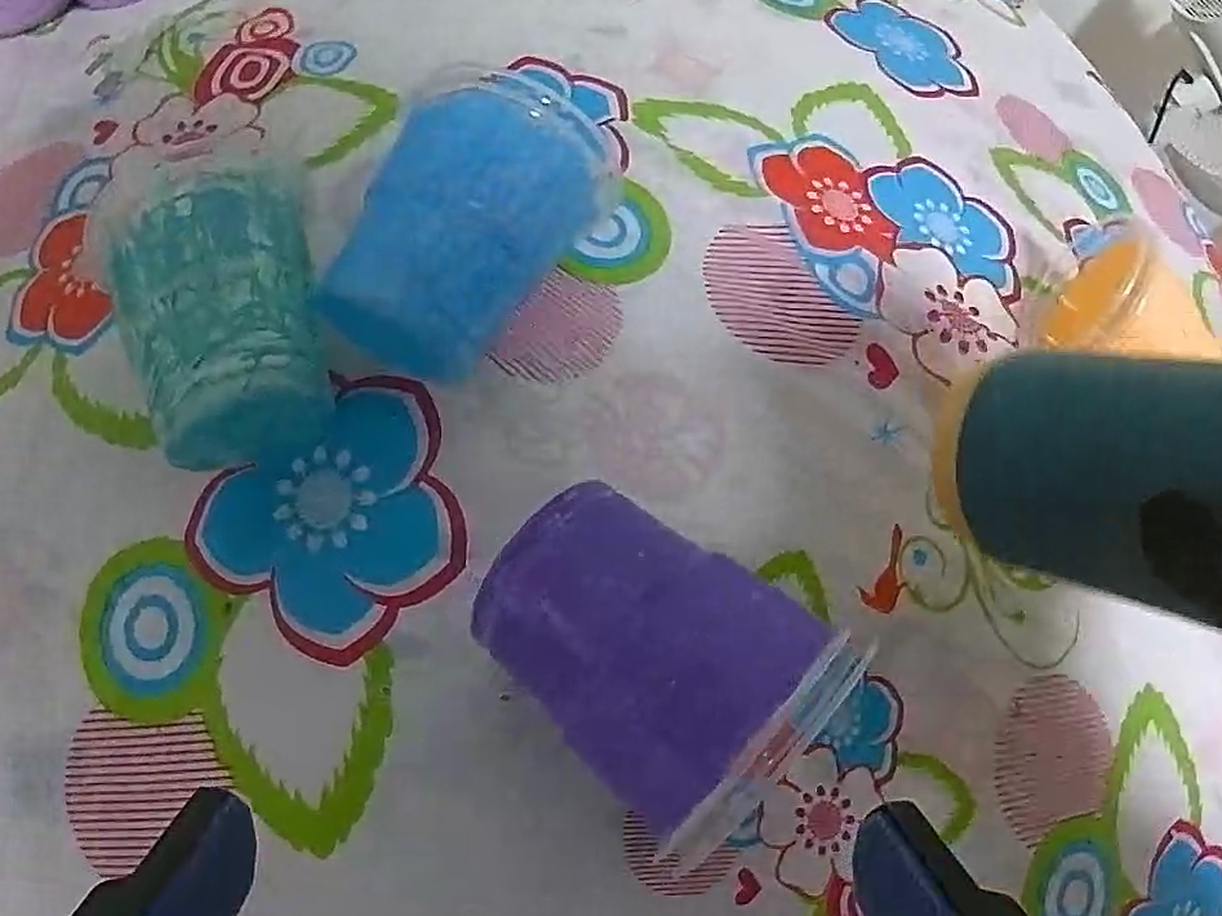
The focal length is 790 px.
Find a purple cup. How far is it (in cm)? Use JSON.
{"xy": [652, 650], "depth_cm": 16.8}
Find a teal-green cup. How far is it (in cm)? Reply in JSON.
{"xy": [212, 315], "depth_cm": 18.7}
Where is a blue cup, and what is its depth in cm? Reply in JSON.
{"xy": [463, 231], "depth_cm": 20.0}
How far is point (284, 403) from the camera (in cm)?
20.2
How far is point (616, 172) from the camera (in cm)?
27.5
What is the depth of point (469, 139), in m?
0.197
